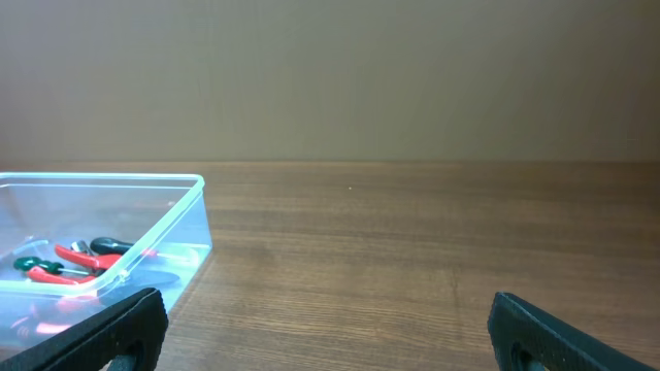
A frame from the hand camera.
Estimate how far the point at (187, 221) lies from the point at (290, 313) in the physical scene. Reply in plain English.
Best guess: 5.7 in.
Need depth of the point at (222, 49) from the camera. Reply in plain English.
Close to 22.9 in.
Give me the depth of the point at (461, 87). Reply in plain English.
Depth: 21.9 in.
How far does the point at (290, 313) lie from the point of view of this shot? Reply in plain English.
Maybe 13.0 in.
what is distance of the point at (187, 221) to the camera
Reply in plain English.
The depth is 13.8 in.
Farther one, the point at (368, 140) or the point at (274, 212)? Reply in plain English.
the point at (368, 140)
